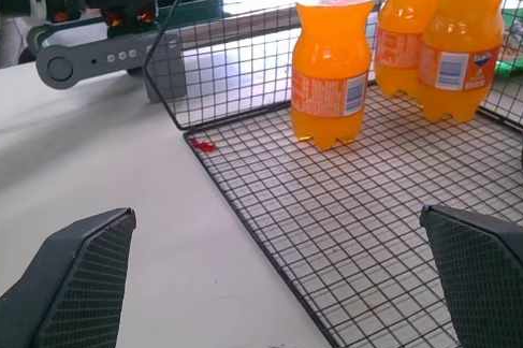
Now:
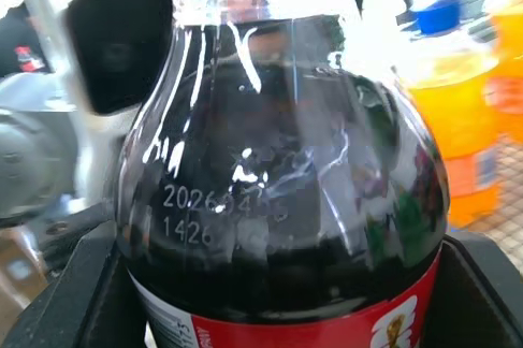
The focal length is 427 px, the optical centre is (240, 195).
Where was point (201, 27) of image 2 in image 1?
out of view
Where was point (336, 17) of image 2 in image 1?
out of view
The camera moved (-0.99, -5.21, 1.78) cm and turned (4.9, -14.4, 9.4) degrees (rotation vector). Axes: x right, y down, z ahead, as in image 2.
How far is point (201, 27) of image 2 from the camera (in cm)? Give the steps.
Match in image 1: out of view, so can't triangulate
Depth by eye ≈ 6.5 cm
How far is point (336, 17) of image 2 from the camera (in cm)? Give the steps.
Match in image 1: out of view, so can't triangulate
Depth by eye ≈ 6.5 cm
